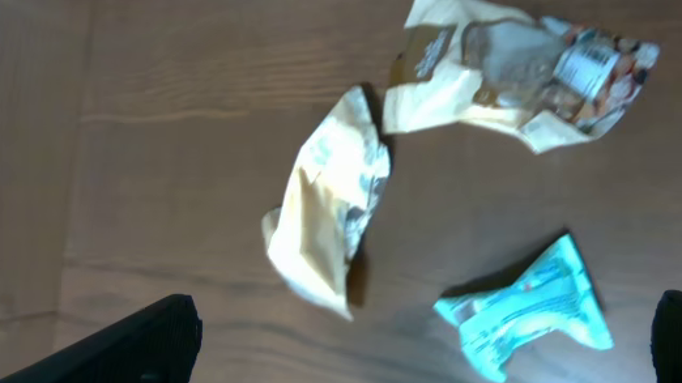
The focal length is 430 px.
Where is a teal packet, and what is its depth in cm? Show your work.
Location: (527, 319)
Edge pixels: (464, 355), (593, 287)
Apparent size = √((593 − 464)² + (355 − 287)²) = 146 px
True size ≈ 11.5 cm
Depth = focal length × true size ÷ apparent size = 430 × 11.5 ÷ 146 = 33.9 cm
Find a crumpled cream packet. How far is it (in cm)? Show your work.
Location: (331, 208)
Edge pixels: (288, 185), (375, 208)
Apparent size = √((375 − 288)² + (208 − 185)²) = 90 px
True size ≈ 8.7 cm
Depth = focal length × true size ÷ apparent size = 430 × 8.7 ÷ 90 = 41.6 cm
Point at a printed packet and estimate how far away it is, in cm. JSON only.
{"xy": [514, 66], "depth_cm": 36.5}
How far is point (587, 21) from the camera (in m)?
0.38
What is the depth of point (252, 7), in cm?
51.2
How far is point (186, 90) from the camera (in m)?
0.53
